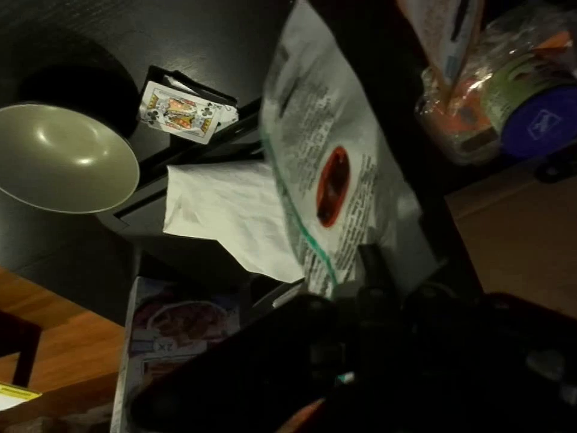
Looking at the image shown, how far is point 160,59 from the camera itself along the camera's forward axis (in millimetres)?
469

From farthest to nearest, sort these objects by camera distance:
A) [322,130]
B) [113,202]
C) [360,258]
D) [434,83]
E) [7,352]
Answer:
[7,352] > [113,202] > [434,83] > [322,130] > [360,258]

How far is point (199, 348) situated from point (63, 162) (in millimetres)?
385

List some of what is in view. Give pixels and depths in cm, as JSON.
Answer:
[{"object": "purple-lidded tub", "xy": [547, 121], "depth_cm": 42.4}, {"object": "bowl", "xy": [58, 159], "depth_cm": 53.4}, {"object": "cardboard box", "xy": [568, 223], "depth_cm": 56.9}, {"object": "food box", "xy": [183, 325], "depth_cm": 77.5}]

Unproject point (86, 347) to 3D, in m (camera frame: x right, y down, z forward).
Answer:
(-1.147, 0.747, 2.535)

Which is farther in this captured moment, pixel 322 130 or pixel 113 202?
pixel 113 202

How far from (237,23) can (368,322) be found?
409 mm

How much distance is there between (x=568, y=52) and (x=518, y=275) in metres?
0.278

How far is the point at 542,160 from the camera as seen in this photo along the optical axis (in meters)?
0.633

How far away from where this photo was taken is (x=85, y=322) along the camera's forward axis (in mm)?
2300

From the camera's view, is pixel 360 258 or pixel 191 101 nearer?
pixel 360 258

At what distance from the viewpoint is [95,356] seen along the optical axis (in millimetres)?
2650

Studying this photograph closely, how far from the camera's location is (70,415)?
3.448m

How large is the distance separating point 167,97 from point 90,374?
9.341ft

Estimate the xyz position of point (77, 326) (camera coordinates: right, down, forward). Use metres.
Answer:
(-1.099, 0.572, 2.327)

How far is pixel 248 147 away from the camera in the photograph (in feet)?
1.798

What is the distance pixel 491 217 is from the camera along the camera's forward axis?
634mm

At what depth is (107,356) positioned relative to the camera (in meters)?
2.667
